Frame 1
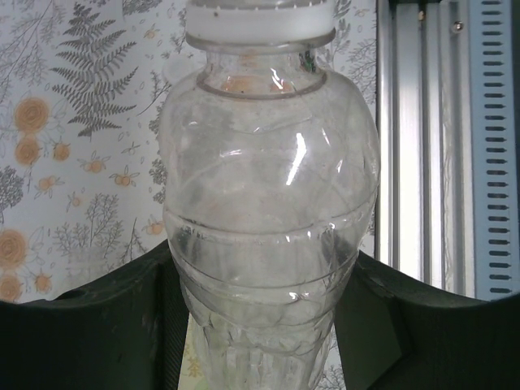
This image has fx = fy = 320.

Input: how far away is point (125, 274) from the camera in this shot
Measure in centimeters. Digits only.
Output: 9.2
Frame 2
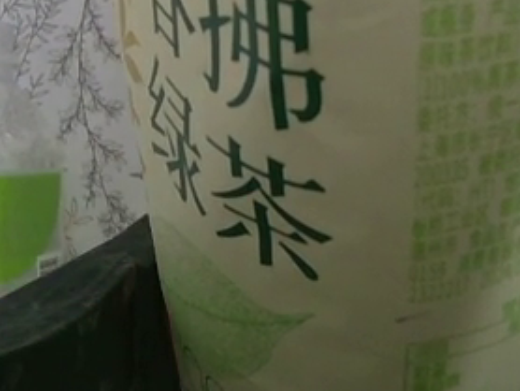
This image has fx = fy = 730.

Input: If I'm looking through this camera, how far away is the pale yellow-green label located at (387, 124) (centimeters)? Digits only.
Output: 6.1
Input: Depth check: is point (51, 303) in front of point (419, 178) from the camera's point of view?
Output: no
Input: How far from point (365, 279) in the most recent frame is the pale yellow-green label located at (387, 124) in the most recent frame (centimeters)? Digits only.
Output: 1.6
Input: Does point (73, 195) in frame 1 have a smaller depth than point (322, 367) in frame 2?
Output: no
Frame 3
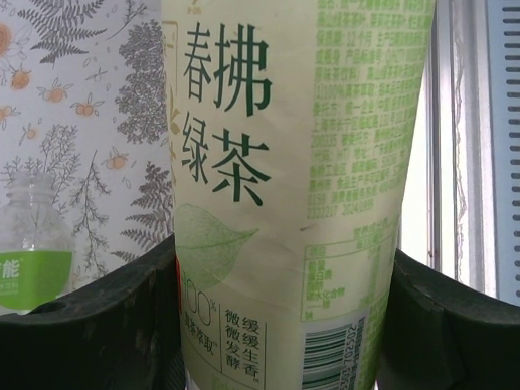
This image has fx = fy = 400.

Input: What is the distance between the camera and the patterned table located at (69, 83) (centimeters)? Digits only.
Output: 37.2
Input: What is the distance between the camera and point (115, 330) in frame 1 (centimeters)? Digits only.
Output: 6.9
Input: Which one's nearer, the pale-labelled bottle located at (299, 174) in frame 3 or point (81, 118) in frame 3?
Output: pale-labelled bottle located at (299, 174) in frame 3
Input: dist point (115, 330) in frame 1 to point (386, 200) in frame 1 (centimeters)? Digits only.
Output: 29.0
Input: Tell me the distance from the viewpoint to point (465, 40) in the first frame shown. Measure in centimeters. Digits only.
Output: 32.0
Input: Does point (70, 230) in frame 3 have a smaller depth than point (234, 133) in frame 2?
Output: no
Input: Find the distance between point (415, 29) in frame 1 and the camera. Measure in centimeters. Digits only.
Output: 32.6
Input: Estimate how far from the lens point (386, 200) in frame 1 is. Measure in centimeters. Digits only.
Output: 31.1
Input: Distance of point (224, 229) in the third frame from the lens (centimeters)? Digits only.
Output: 7.7
